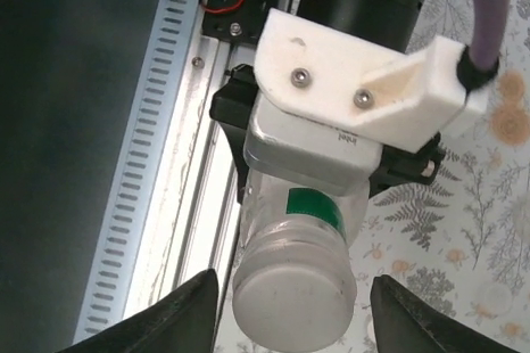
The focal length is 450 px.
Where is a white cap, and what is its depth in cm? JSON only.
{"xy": [294, 295], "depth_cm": 14.1}
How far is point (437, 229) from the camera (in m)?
0.459
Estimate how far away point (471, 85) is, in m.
0.111
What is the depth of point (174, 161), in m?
0.447
